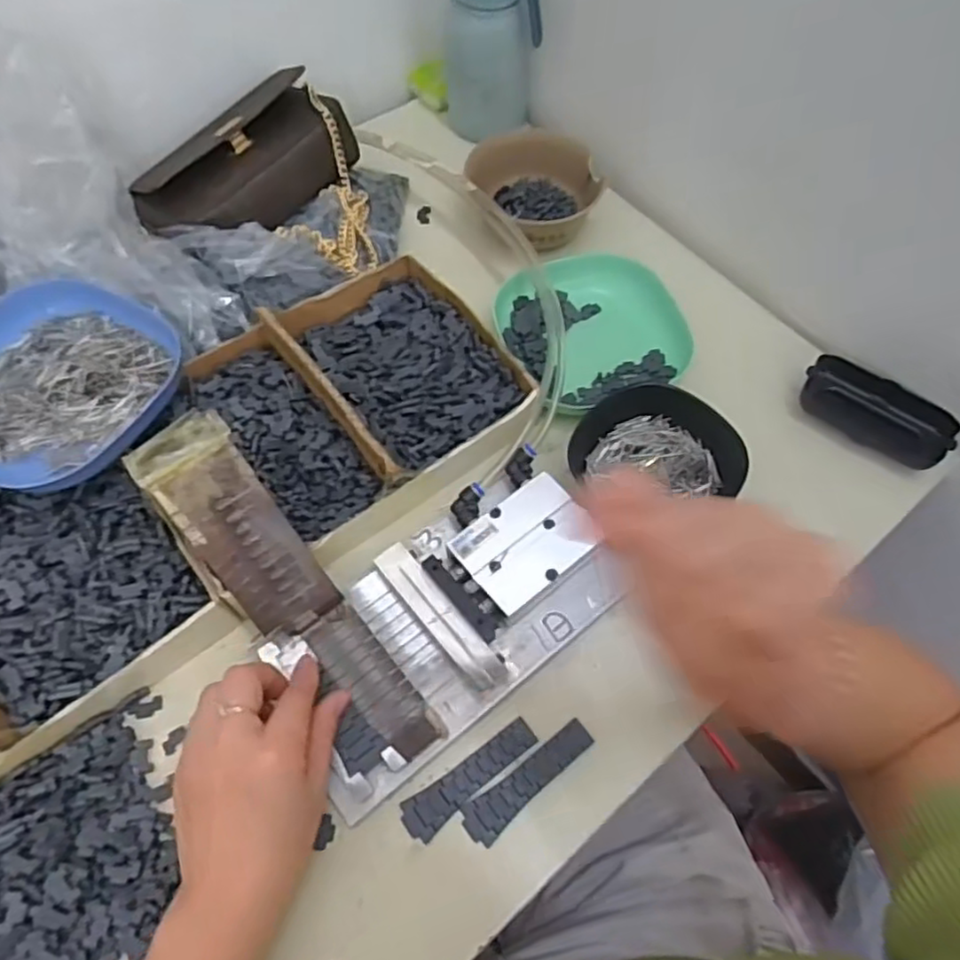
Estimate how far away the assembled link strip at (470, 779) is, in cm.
40.2
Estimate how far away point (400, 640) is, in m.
0.366
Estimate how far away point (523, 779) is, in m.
0.399
